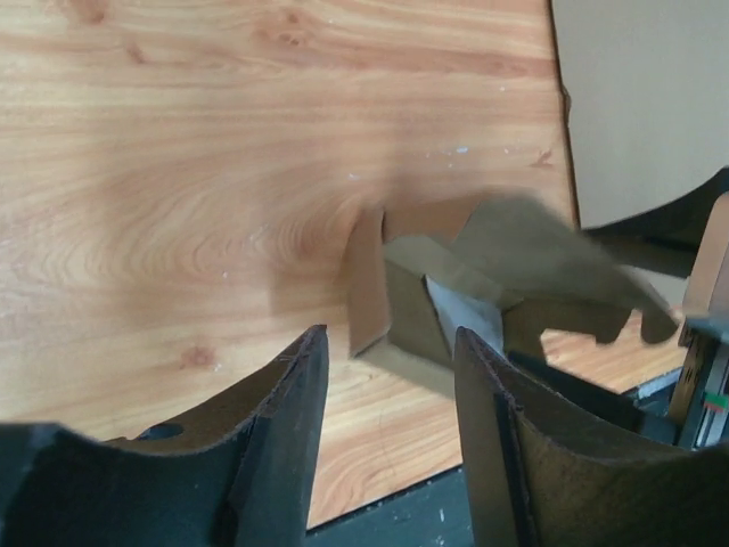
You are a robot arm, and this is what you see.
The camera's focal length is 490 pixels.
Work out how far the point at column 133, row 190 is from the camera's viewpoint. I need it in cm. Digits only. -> 22.7
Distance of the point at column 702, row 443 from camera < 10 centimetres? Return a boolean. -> False
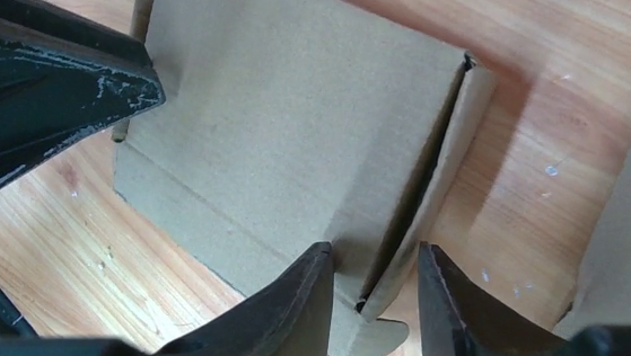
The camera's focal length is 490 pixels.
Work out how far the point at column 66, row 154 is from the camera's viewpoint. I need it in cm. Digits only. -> 28.1
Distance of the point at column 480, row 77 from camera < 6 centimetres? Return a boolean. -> False
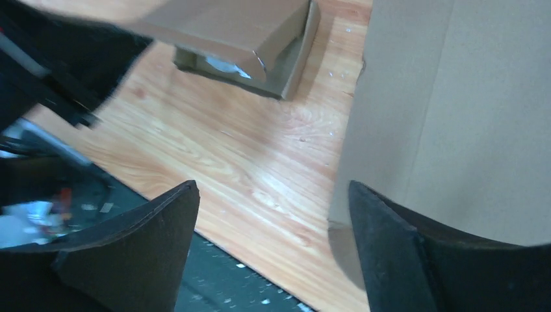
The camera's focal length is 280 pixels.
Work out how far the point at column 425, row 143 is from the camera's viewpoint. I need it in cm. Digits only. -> 22.5
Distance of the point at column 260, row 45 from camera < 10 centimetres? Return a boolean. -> False
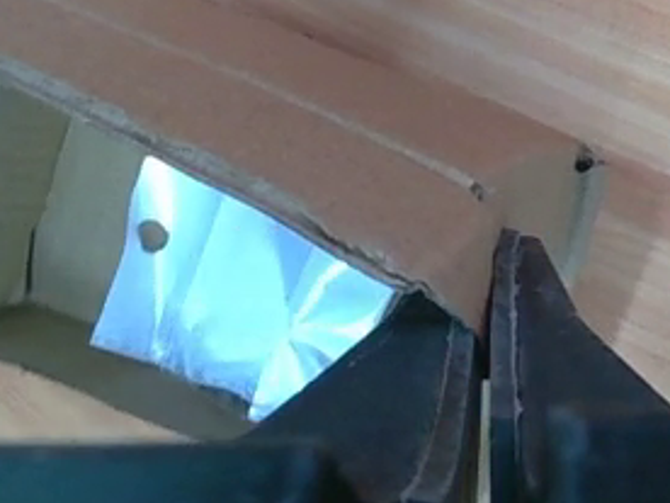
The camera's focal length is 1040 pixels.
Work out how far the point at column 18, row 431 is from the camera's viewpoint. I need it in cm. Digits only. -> 26.9
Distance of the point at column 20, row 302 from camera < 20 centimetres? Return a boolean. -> False
